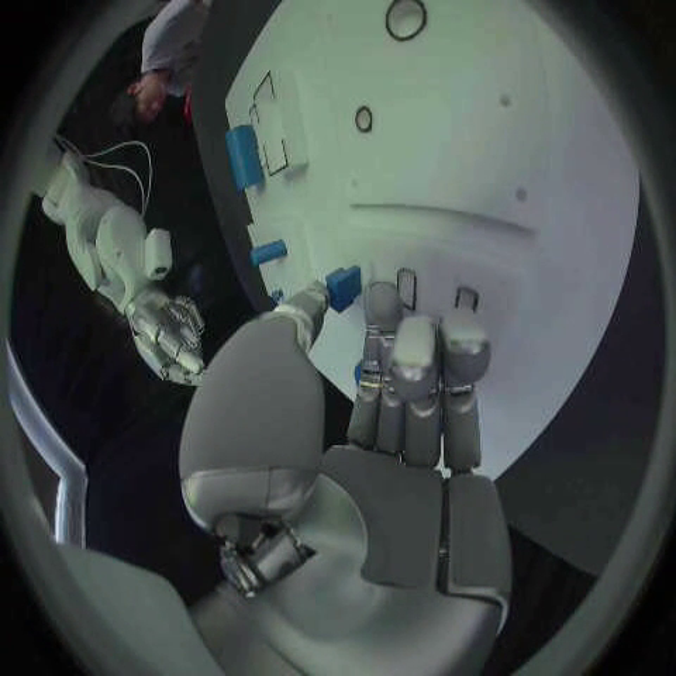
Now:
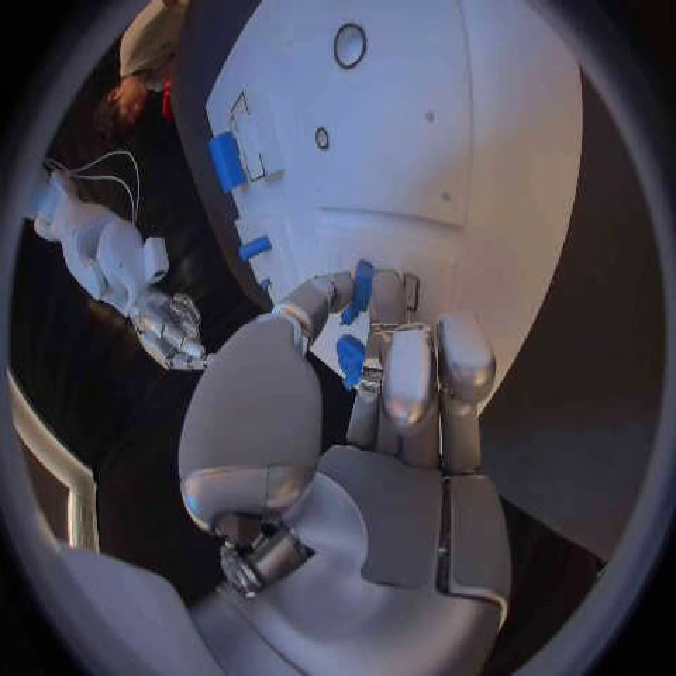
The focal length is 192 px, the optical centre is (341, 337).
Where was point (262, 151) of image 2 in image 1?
[285, 138]
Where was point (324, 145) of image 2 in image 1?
[366, 127]
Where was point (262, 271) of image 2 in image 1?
[274, 281]
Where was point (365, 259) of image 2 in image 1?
[407, 268]
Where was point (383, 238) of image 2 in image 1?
[434, 242]
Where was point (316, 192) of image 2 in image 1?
[349, 184]
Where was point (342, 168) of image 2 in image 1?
[386, 154]
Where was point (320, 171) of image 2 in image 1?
[356, 158]
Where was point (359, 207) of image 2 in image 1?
[406, 202]
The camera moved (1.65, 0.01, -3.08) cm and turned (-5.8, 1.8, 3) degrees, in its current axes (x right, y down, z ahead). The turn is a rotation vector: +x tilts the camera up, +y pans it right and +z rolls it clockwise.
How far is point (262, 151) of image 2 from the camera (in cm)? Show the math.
Match in image 1: (285, 138)
Lens distortion: too large to triangulate
Estimated depth ≈ 12.7 cm
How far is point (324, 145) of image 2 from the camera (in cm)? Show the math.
Match in image 1: (366, 127)
Lens distortion: too large to triangulate
Estimated depth ≈ 10.5 cm
